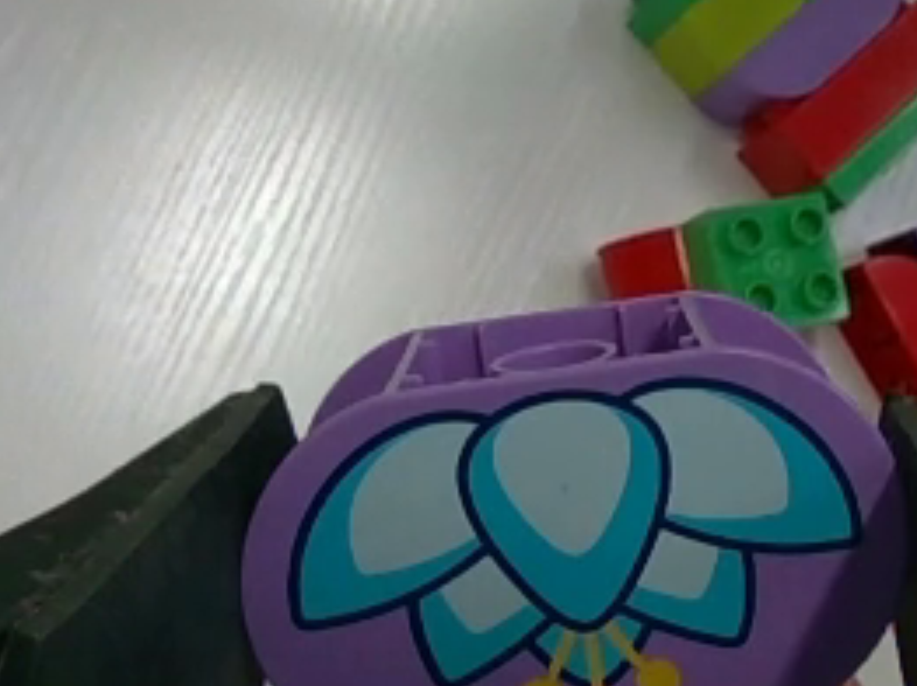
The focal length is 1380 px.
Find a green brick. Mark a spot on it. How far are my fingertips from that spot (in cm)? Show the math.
Where the fingertips would meet: at (584, 428), depth ≈ 14.9 cm
Green brick: at (761, 253), depth ≈ 32.6 cm
Ahead = object depth - fingertip depth = 32.6 - 14.9 = 17.7 cm
Right of the fingertips ≈ 3.4 cm
Down from the fingertips ≈ -1.9 cm
Total distance = √(ahead² + right² + down²) = √(17.7² + 3.4² + (-1.9)²) = 18.1 cm
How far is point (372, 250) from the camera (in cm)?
35.4
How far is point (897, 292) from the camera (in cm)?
36.4
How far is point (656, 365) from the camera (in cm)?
12.8
